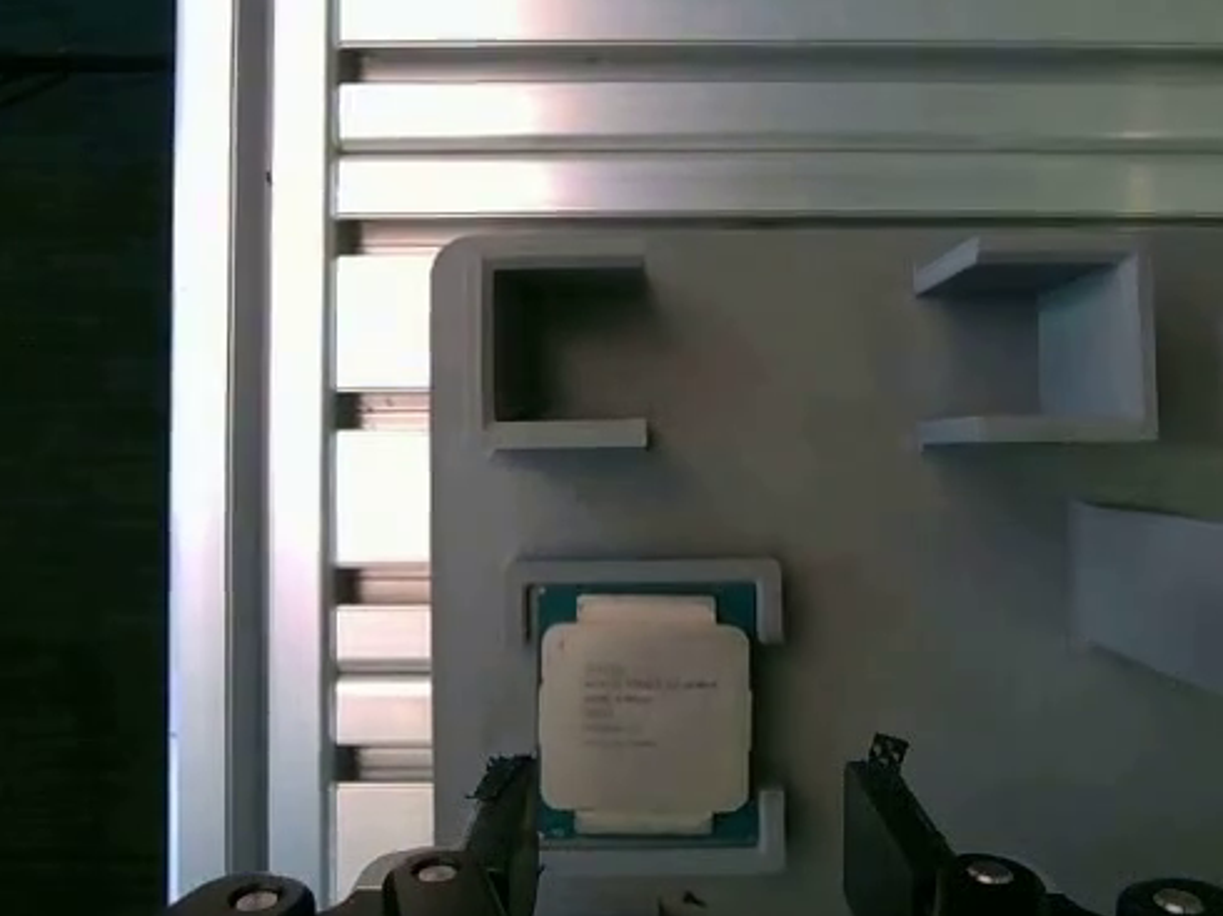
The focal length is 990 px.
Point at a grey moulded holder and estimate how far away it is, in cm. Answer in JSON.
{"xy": [1067, 298], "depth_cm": 20.3}
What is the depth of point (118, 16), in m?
1.09
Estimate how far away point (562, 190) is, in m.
0.23
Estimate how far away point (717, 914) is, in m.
0.22
